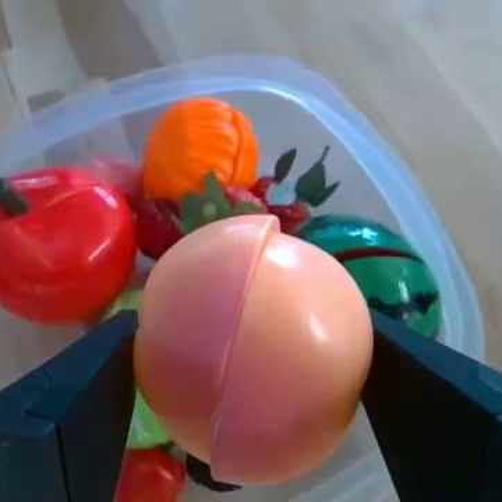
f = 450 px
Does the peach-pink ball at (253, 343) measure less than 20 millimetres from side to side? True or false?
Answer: False
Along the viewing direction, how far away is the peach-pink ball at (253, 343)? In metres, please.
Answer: 0.083 metres
